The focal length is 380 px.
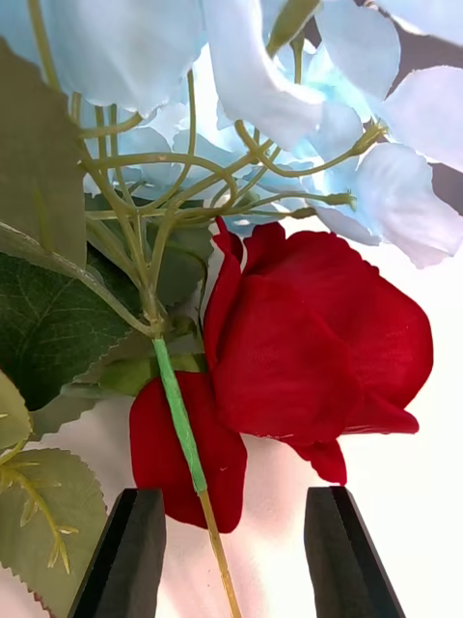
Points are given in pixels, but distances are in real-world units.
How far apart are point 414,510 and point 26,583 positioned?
0.148m

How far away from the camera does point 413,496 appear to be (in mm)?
162

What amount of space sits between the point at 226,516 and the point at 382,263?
146mm

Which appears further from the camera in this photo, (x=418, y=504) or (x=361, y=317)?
(x=418, y=504)

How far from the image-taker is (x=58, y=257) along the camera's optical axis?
9.1 cm

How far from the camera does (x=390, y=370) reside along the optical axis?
0.354ft

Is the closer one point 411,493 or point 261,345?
point 261,345

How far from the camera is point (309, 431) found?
107mm

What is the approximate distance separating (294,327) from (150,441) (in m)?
0.053

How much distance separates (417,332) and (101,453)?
11.3 centimetres

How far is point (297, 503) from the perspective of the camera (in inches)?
5.84

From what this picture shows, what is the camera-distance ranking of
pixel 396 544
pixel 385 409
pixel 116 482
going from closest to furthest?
1. pixel 385 409
2. pixel 116 482
3. pixel 396 544

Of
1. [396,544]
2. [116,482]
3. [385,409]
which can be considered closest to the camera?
[385,409]

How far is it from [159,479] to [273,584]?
68mm

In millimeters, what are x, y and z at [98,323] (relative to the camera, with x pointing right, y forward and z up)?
(-34, 101, -4)

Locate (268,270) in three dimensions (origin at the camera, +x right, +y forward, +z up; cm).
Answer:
(1.3, 11.6, 1.2)

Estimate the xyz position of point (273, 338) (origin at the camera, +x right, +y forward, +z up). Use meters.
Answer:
(0.013, 0.103, -0.008)

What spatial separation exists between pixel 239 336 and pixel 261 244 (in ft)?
0.115

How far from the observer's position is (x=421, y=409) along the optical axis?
177 millimetres

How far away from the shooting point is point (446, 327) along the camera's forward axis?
7.72 inches

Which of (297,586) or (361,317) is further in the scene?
(297,586)

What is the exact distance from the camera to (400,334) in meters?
0.108

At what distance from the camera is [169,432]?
0.358ft
